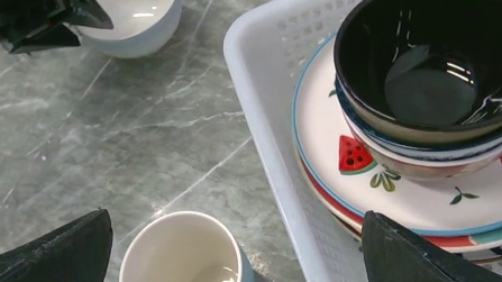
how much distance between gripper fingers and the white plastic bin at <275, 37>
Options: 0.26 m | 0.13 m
0.26 m

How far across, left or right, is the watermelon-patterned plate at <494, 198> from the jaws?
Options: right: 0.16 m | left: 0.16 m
right: 0.16 m

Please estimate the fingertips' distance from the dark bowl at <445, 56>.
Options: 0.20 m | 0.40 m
0.20 m

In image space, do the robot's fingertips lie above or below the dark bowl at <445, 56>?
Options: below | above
below

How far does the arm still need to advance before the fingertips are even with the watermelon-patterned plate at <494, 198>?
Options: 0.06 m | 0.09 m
0.09 m

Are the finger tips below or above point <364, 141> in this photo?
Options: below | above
below

